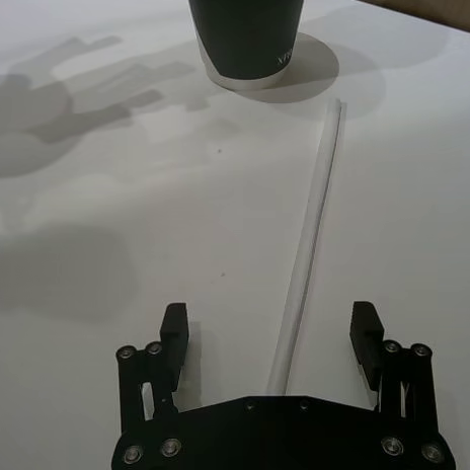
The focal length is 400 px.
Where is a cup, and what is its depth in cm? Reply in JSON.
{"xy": [246, 23], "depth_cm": 23.3}
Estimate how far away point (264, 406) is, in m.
0.11
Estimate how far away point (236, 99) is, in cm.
27.8
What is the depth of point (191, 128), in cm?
26.3
